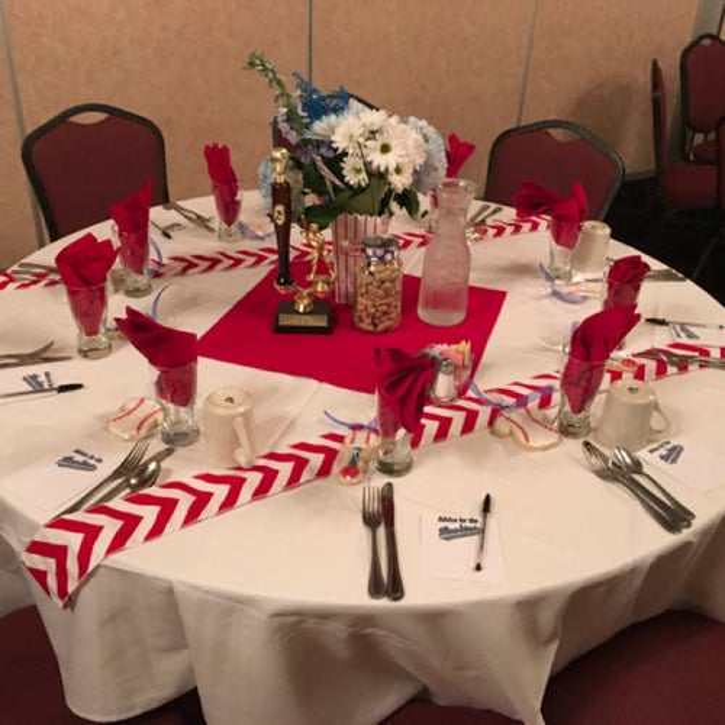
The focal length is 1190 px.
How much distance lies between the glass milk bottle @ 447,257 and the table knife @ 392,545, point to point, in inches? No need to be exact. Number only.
24
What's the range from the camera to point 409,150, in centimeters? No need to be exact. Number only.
181
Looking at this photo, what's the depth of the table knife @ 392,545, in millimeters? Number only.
1487
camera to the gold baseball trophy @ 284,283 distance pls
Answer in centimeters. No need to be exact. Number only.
205
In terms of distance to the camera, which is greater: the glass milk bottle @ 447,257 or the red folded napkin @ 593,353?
glass milk bottle
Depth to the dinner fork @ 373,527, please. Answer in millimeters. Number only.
1518
